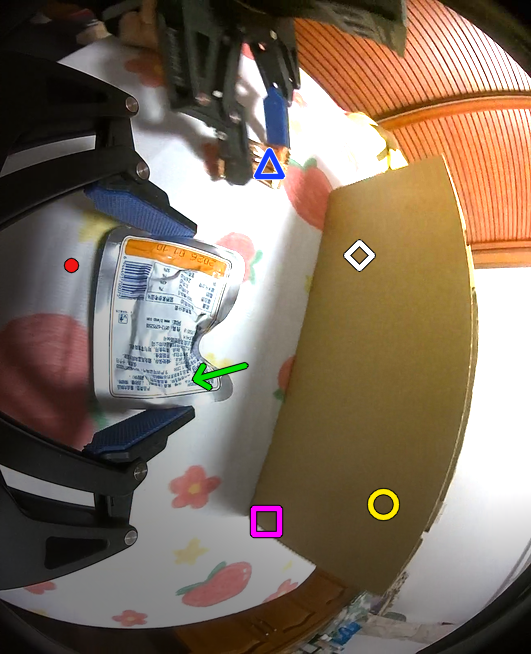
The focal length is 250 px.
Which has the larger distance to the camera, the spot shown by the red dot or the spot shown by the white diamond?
the spot shown by the white diamond
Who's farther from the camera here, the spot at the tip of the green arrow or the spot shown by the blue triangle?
the spot shown by the blue triangle
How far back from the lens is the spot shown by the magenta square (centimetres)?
13.6 cm
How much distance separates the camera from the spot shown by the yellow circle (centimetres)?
9.0 cm
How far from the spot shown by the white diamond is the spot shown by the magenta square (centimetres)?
20.2 cm
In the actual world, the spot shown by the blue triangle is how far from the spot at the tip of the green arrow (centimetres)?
14.3 cm
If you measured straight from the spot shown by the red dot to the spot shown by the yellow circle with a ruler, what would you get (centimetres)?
19.1 cm
